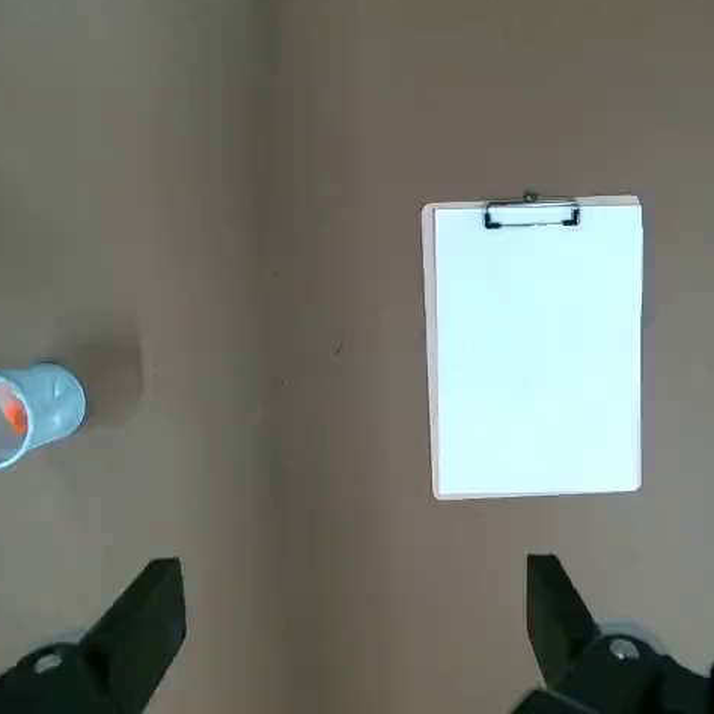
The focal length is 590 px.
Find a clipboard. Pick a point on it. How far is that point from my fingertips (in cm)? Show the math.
Where the fingertips would meet: at (360, 559), depth ≈ 15.6 cm
Clipboard: at (532, 277), depth ≈ 59.7 cm
Ahead = object depth - fingertip depth = 59.7 - 15.6 = 44.1 cm
Right of the fingertips ≈ 15.2 cm
Down from the fingertips ≈ -13.4 cm
Total distance = √(ahead² + right² + down²) = √(44.1² + 15.2² + (-13.4)²) = 48.5 cm
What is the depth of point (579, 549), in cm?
62.5
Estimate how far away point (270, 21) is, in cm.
57.5
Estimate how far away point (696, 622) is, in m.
0.63
